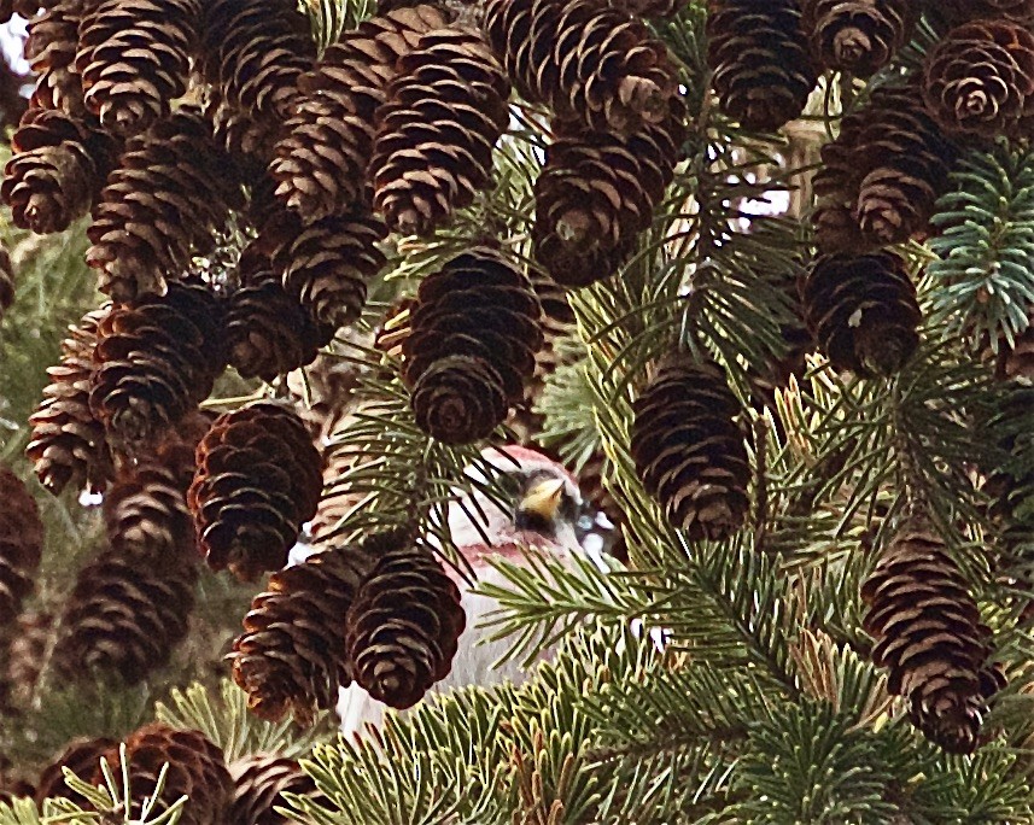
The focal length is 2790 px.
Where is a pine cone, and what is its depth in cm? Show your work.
Pixel: (929, 638)
Edge pixels: (903, 525), (963, 752)
Size in the image = sqrt((963 - 903)**2 + (752 - 525)**2) = 235 px
Real size ~ 4.4 cm
Depth = focal length * real size / size in the image = 2790 * 4.4 / 235 = 52.2 cm
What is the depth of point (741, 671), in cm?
56.4
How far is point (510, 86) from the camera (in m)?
0.535
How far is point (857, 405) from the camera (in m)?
0.577
